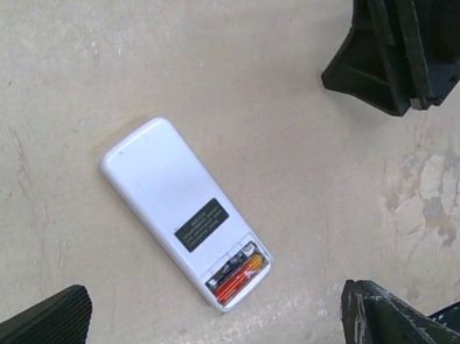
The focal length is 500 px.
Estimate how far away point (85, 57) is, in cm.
32.2
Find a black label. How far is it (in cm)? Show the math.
Pixel: (209, 218)
Opposite edges: (182, 242), (221, 208)
Size in pixels = sqrt((221 - 182)^2 + (242 - 208)^2) = 52 px
Actual size ≈ 3.5 cm
Distance from the camera = focal length * actual size / size in pixels = 500 * 3.5 / 52 = 33.7 cm
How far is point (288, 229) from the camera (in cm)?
37.9
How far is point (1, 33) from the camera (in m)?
0.30
